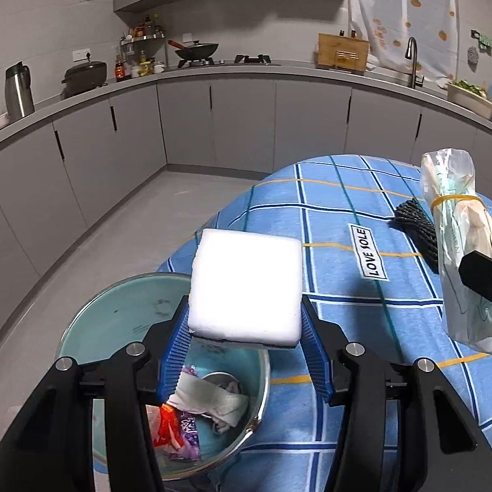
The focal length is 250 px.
Query: If the camera pans right, will the teal bowl located at (117, 316) drift toward the middle of the frame?
Result: no
Query: Hit the teal bowl located at (117, 316) from its left side, as seen in the image: would it move toward the picture's middle?
Result: yes
